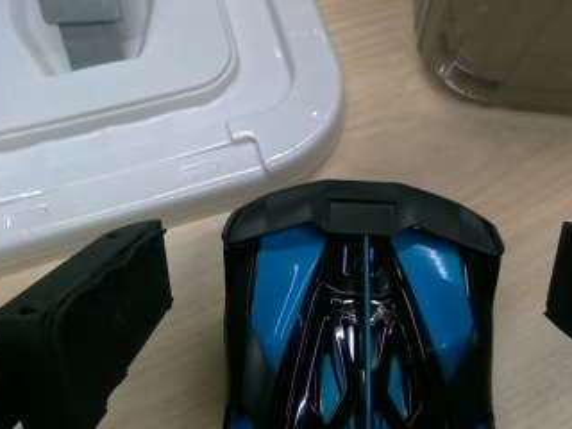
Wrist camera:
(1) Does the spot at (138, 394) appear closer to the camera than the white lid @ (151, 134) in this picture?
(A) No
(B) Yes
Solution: B
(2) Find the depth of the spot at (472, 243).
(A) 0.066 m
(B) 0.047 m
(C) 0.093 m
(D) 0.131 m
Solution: C
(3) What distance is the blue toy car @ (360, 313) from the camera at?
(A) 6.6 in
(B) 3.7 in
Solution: B
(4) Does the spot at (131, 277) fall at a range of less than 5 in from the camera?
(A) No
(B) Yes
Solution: B
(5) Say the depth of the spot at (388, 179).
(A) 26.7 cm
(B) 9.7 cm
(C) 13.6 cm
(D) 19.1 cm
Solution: C
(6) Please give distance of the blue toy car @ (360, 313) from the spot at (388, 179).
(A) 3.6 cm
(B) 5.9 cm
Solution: B
